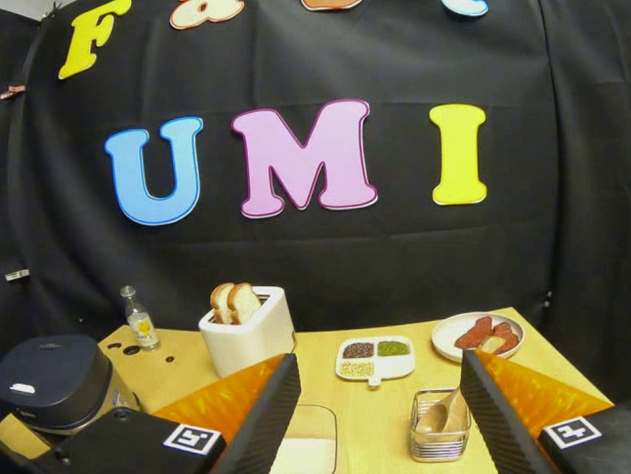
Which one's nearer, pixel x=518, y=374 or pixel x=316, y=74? pixel x=518, y=374
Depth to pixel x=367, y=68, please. 30.5 inches
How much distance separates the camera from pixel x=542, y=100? 30.2 inches
